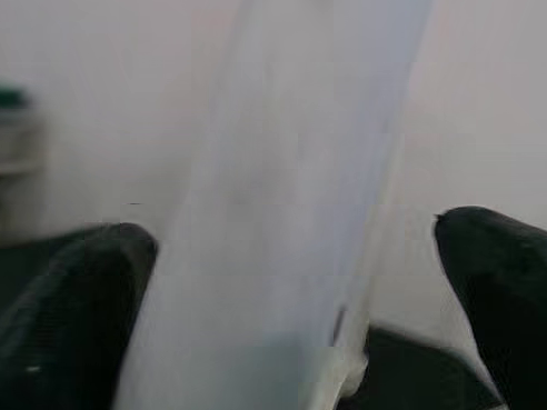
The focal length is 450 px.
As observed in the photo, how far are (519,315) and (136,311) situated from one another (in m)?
0.067

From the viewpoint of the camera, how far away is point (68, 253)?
0.259 ft

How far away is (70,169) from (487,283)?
2.900ft

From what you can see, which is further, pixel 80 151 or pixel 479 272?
pixel 80 151

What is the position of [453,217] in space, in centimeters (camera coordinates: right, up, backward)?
(3.9, -0.3, -9.7)

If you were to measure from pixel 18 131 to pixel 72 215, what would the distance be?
0.197 meters

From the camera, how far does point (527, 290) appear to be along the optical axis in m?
0.069

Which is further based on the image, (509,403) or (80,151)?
(80,151)

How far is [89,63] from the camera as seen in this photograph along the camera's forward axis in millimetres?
794

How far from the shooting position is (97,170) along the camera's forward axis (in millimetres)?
829

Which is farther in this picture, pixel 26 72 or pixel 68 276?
pixel 26 72

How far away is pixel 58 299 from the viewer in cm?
6.6

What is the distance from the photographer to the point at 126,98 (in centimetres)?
78.9

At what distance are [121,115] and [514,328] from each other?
31.76 inches

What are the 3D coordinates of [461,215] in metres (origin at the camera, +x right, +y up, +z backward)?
(0.040, -0.002, -0.095)

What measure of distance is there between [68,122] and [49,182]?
0.130 meters

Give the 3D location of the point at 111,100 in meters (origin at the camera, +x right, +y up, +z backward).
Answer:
(-0.291, 0.188, -0.795)

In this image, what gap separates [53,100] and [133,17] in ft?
0.728

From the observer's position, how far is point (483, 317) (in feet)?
0.267

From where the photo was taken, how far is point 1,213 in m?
0.921

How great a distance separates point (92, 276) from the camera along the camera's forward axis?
7.3cm
